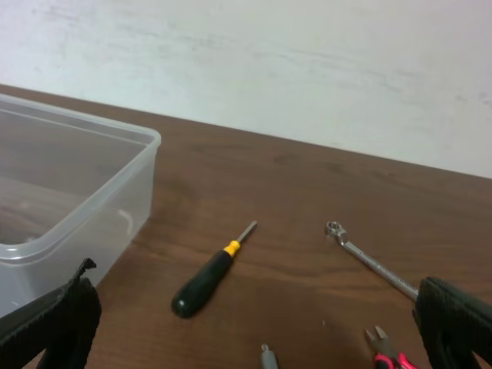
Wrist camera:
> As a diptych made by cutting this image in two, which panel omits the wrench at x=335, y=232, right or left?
left
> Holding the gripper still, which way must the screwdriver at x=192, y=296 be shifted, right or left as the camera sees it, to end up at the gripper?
right
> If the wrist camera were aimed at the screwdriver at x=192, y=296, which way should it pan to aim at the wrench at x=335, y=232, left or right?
right
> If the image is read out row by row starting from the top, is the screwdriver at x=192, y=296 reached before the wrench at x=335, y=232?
no
